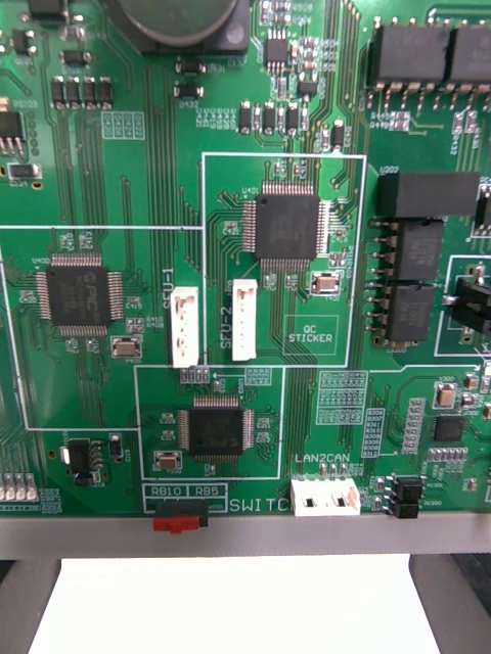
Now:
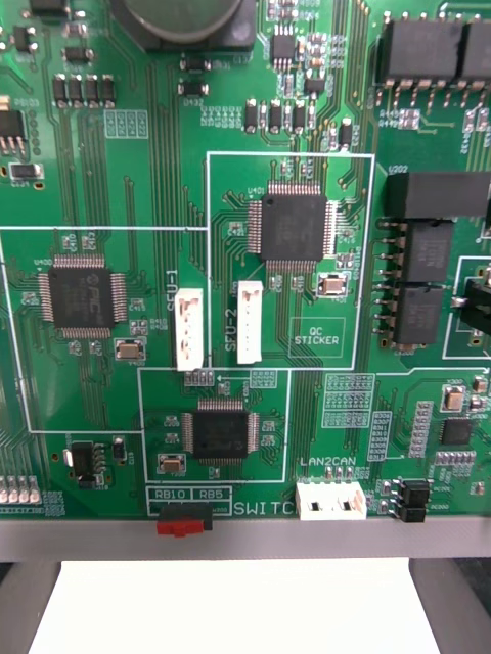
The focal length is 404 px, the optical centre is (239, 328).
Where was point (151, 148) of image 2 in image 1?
[148, 149]
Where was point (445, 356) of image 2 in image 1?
[437, 353]
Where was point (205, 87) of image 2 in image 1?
[200, 89]
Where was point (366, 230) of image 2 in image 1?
[358, 229]
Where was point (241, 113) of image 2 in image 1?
[236, 115]
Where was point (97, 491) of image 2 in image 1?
[94, 488]
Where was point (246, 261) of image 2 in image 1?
[240, 259]
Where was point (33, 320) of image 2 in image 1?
[30, 318]
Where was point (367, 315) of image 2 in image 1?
[360, 313]
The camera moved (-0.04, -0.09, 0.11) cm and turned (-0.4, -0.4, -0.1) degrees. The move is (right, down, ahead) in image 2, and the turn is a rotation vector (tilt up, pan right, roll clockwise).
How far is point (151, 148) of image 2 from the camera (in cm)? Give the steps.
Match in image 1: (148, 149)
Lens distortion: small
Corrected for the turn = (148, 149) rotated by (0.4, 0.4, 0.1) degrees = (151, 146)
Disparity in y = 146 - 148 = -2 px, too small to triangulate
Depth by eye ≈ 5.9 cm
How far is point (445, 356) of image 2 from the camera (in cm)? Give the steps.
Match in image 1: (437, 353)
Lens distortion: small
Corrected for the turn = (437, 353) rotated by (0.4, 0.4, 0.1) degrees = (440, 351)
Disparity in x = 440 - 445 = -5 px, too small to triangulate
Depth by eye ≈ 7.0 cm
